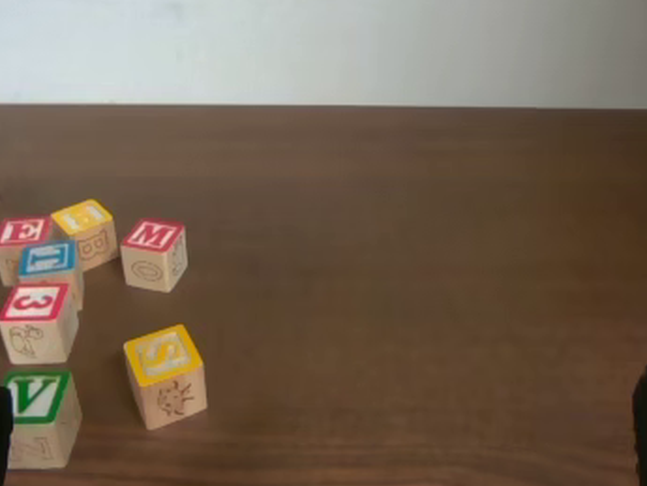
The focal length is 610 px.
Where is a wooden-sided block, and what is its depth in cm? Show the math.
Location: (47, 415)
Edge pixels: (41, 372), (46, 467)
Apparent span = √((46 − 41)² + (467 − 372)²) = 95 px
Physical span ≈ 4.1 cm
Distance = focal length × physical span / apparent span = 610 × 4.1 / 95 = 26.3 cm
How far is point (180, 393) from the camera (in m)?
0.284
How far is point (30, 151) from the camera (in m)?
0.534
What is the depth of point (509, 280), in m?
0.388
